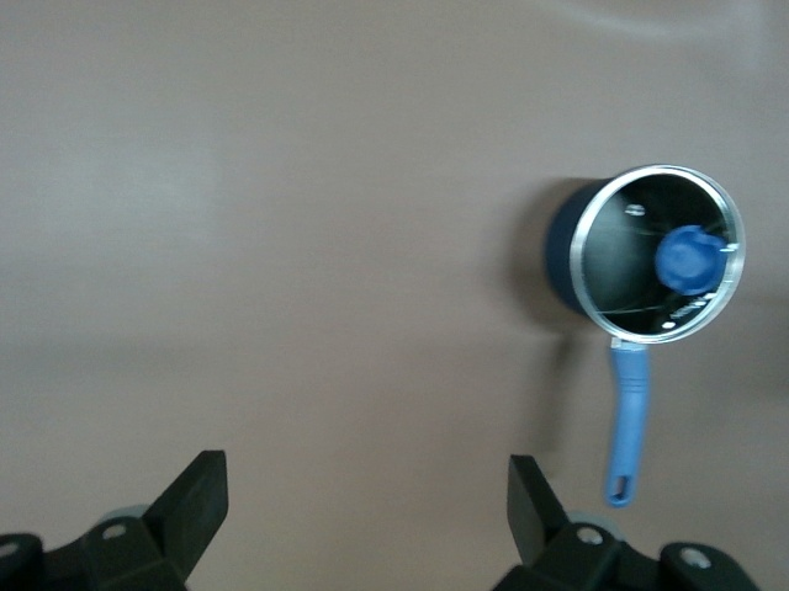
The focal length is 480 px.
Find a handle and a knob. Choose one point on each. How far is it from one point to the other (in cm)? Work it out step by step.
Handle: pixel (630, 422), depth ≈ 47.7 cm
Knob: pixel (689, 259), depth ≈ 41.6 cm
Difference across the image ≈ 16.1 cm
Depth difference = 47.7 - 41.6 = 6.1 cm
Total distance = sqrt(difference across the image^2 + depth difference^2) = sqrt(16.1^2 + 6.1^2) = 17.2 cm
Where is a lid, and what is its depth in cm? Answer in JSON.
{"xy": [630, 277], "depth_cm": 52.3}
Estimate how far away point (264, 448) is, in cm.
53.7
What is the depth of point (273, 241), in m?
0.51
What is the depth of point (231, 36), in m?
0.47
